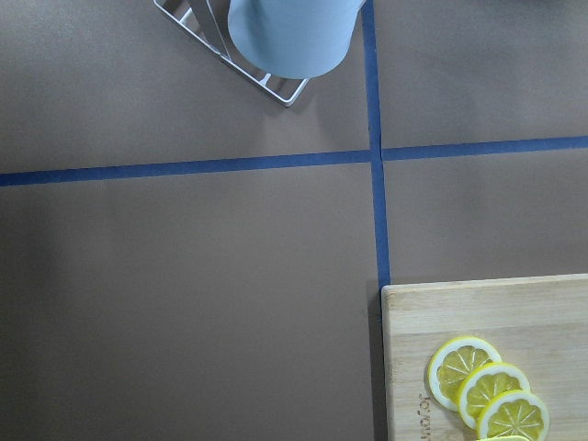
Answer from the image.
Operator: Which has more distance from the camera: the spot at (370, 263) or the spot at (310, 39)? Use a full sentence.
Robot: Of the spot at (310, 39) and the spot at (370, 263), the camera is farther from the spot at (370, 263).
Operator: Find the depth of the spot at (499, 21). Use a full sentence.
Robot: From the viewpoint of this photo, the spot at (499, 21) is 34.4 centimeters away.
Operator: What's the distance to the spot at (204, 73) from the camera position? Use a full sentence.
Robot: The distance from the camera to the spot at (204, 73) comes out to 34.1 centimeters.
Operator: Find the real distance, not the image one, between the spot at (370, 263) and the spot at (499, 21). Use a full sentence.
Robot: The straight-line distance between the spot at (370, 263) and the spot at (499, 21) is 22.1 centimeters.
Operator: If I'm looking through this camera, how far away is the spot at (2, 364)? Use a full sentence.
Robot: The depth of the spot at (2, 364) is 34.2 centimeters.
